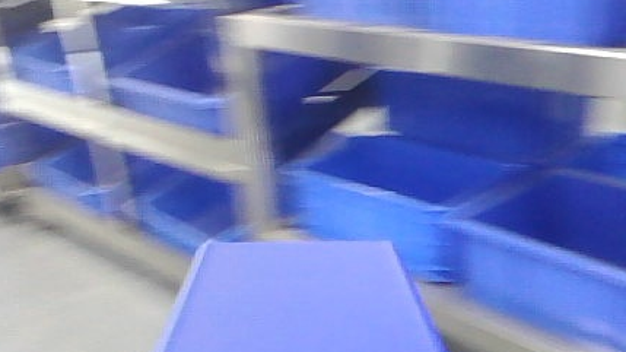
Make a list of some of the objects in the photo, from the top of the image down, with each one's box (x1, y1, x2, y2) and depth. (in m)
1. blue plastic bin: [10, 32, 74, 93]; 2.418 m
2. blue plastic bin: [283, 134, 517, 282]; 1.809 m
3. blue plastic bin: [28, 142, 130, 216]; 2.347 m

